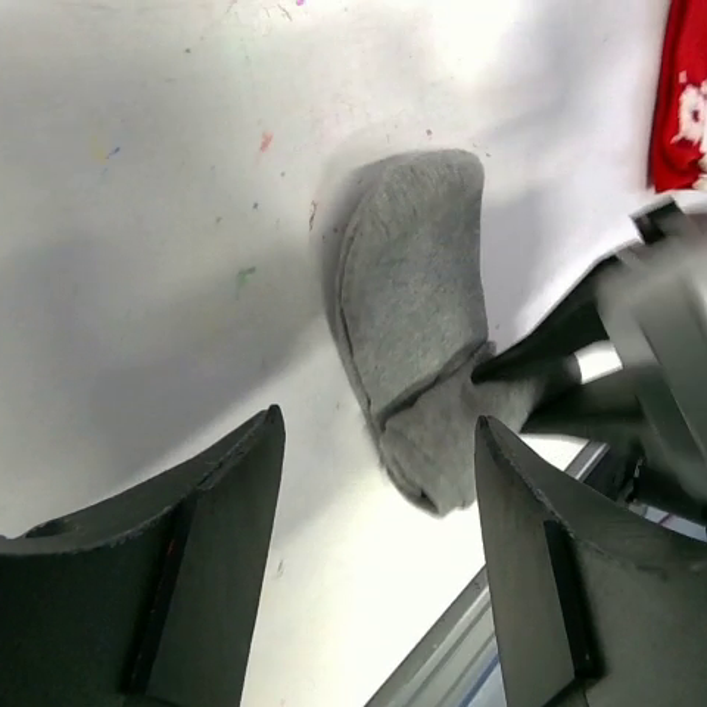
What's the lateral misalignment of the grey sock at column 411, row 327 relative to the jaws? Use cm. A rough figure will do.
=> 1 centimeter to the right
how far left or right do the fingers have to go to be in line with the red sock at column 693, row 22
Options: 18 centimeters to the left | 18 centimeters to the right
=> 18 centimeters to the right
How far in the gripper's pointing direction does the red sock at column 693, row 22 lie beyond the fingertips?
Options: 15 centimeters | 7 centimeters | 62 centimeters | 31 centimeters
=> 31 centimeters
